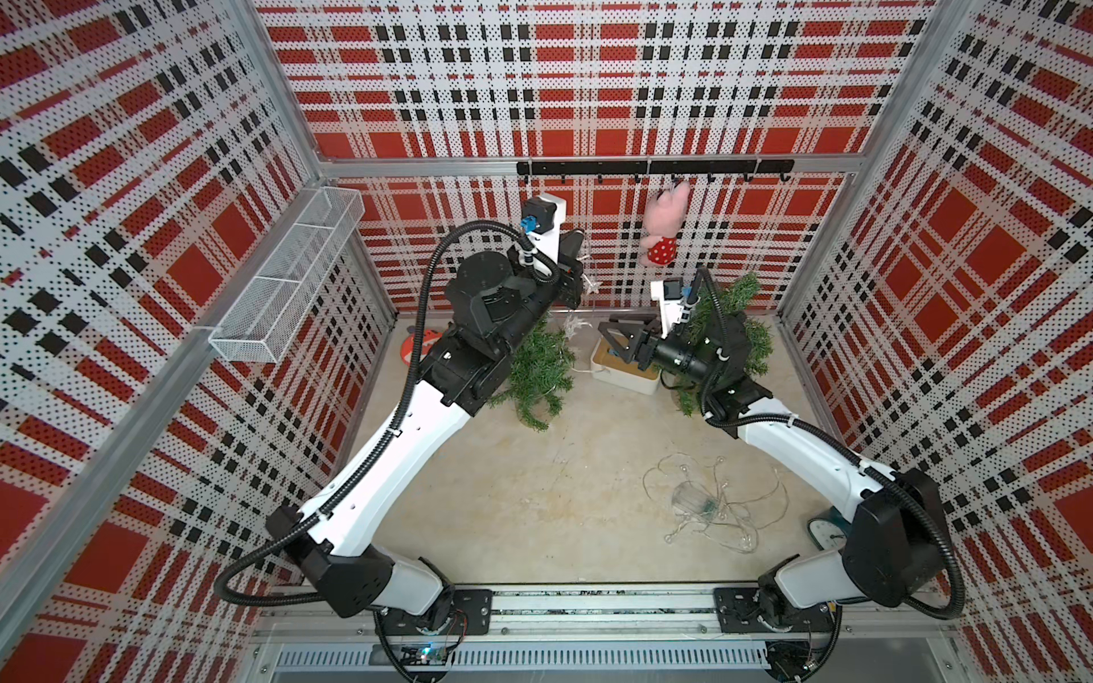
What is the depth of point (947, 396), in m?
0.744
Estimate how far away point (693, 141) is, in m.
0.895
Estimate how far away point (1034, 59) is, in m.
0.603
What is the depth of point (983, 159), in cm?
67.4
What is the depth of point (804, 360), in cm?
117.9
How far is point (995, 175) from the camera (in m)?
0.656
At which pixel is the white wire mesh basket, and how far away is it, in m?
(261, 325), 0.696 m
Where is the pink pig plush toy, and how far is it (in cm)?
(665, 210), 92.9 cm
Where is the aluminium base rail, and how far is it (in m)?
(533, 629), 0.743 m
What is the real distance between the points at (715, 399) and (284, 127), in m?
0.964
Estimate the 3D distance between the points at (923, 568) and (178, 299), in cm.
99.8
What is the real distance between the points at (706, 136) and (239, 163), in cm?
88.6
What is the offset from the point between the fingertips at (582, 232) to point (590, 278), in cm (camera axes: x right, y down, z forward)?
1.5, 5.2, 6.1
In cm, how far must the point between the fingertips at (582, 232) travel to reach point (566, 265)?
9.7
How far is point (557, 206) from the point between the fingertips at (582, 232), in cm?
12.0
